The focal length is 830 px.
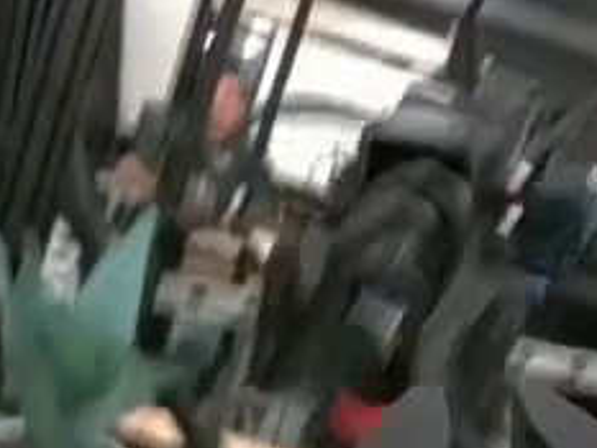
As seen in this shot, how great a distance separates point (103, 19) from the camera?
69.4cm

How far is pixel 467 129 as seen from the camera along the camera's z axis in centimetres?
32.2

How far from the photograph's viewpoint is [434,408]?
9.5 cm

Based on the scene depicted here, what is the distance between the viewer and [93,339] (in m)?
0.53

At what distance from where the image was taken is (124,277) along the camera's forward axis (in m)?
0.60

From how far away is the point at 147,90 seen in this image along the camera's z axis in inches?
164.15

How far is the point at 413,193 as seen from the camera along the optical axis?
32.7 cm
